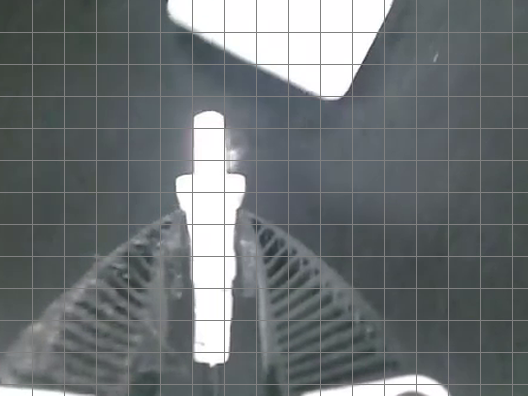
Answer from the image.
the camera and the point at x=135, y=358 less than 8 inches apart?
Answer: yep
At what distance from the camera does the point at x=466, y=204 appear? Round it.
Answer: 6 inches
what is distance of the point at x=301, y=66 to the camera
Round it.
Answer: 5 inches
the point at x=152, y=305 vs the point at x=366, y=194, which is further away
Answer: the point at x=366, y=194
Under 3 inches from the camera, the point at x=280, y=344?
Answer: nope
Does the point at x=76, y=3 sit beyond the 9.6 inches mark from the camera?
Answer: nope
